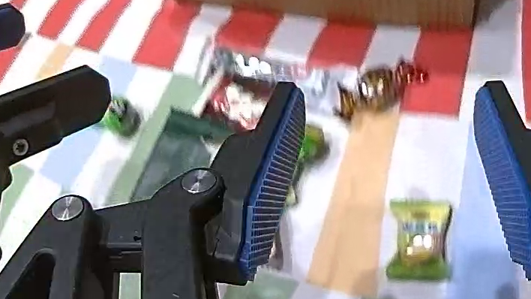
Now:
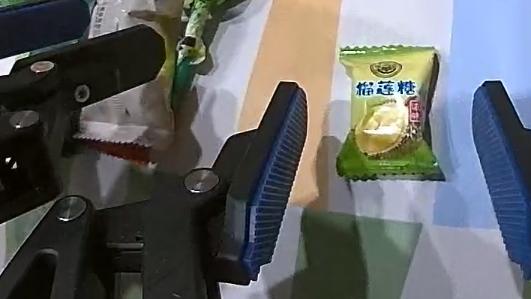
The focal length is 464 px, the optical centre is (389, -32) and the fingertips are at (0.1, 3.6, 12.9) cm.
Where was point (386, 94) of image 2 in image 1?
[420, 230]
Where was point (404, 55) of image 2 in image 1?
[431, 206]
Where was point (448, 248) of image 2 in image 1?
out of view
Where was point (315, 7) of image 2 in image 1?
[371, 170]
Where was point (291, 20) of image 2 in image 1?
[353, 177]
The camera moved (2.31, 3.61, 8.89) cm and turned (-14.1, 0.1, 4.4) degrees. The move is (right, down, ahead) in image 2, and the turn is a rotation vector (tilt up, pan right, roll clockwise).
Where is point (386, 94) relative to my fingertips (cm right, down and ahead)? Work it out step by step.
Same point in image 1: (420, 230)
Lens distortion: too large to triangulate
Depth ≈ 13.3 cm
Right of the camera = (x - centre x) · depth / focal length = (386 - 389) · 13.3 / 464 = -0.1 cm
Down from the camera = (y - centre y) · depth / focal length = (94 - (-32)) · 13.3 / 464 = 3.6 cm
Offset = (right, down, depth) - fingertips = (-0.1, 3.6, 13.3) - (0.1, 3.6, 12.9) = (-0.2, 0.0, 0.4) cm
Between the fingers? yes
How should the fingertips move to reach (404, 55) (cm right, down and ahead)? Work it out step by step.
Same point in image 1: (431, 206)
Lens distortion: too large to triangulate
Depth ≈ 14.4 cm
Right of the camera = (x - centre x) · depth / focal length = (404 - 389) · 14.4 / 464 = 0.5 cm
Down from the camera = (y - centre y) · depth / focal length = (55 - (-32)) · 14.4 / 464 = 2.7 cm
Offset = (right, down, depth) - fingertips = (0.5, 2.7, 14.4) - (0.1, 3.6, 12.9) = (0.4, -0.9, 1.5) cm
Between the fingers? no
